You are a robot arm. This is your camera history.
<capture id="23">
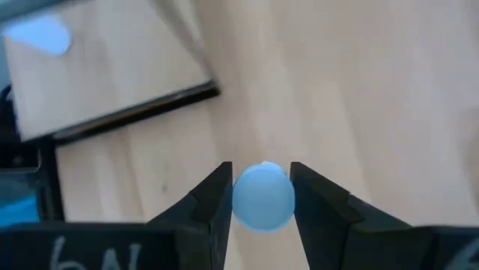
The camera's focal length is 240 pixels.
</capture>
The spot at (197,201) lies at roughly 2.7 in from the camera.
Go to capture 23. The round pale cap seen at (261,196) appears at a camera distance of 3.7 in.
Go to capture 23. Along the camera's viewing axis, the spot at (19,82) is 9.4 in out.
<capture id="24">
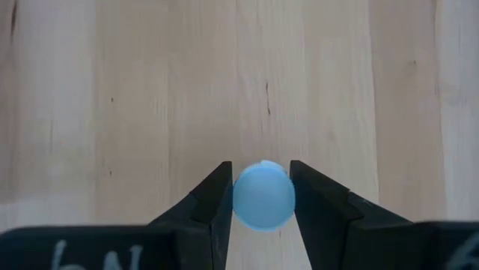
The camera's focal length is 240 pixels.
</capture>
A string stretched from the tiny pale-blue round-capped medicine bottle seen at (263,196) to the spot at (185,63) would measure 4.2 in.
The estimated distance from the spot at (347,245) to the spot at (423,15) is 7.5 in.
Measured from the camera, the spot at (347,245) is 2.4 in away.
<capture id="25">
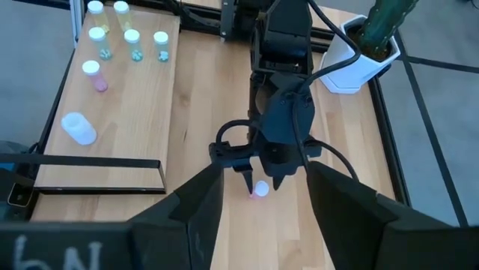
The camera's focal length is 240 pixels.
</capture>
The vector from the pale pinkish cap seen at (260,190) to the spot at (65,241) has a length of 16.1 in.
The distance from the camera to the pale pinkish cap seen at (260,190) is 16.9 in.
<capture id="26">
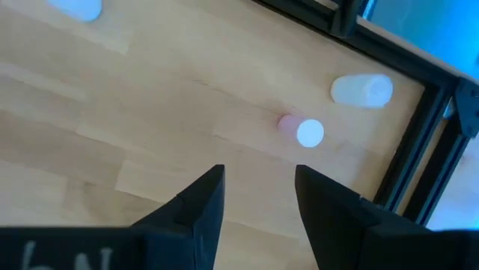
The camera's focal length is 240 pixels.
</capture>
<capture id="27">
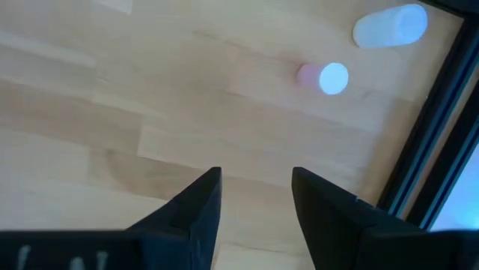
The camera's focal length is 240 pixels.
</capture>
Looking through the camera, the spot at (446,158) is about 12.0 in away.
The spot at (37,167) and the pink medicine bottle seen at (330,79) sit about 12.5 in from each other.
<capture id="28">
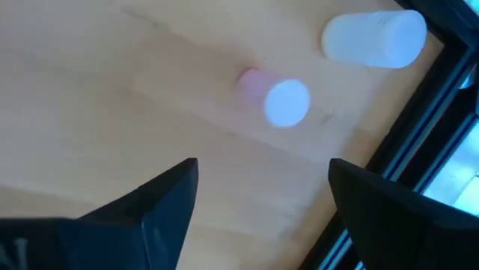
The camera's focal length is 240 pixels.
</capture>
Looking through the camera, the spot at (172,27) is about 6.3 in away.
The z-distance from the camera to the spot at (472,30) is 8.5 in.
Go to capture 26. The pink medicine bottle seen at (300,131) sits 9.0 in from the camera.
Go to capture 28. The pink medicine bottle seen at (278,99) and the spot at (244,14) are 2.9 in apart.
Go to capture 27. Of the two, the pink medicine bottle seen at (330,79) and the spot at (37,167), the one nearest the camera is the pink medicine bottle seen at (330,79).
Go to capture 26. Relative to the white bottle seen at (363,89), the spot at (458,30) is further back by 2.4 in.
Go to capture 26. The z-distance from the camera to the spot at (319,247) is 3.3 in.
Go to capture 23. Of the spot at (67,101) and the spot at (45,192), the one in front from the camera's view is the spot at (67,101).
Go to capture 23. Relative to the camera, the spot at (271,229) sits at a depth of 3.6 in.
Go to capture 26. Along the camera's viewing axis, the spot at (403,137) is 12.5 in out.
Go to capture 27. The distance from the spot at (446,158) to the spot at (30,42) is 19.2 in.
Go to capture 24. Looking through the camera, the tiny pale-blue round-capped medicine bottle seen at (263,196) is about 3.7 in away.
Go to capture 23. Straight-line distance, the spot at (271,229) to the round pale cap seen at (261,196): 0.5 in.
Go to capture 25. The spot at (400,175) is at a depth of 22.2 in.
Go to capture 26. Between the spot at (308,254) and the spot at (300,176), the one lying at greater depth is the spot at (308,254).
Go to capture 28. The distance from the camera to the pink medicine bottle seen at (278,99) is 5.5 in.
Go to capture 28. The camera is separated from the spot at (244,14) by 6.8 in.
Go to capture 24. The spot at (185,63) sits 6.3 in from the camera.
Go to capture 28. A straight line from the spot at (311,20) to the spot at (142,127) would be 6.1 in long.
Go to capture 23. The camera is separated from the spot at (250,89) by 10.3 in.
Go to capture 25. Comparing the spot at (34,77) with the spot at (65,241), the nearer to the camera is the spot at (65,241).
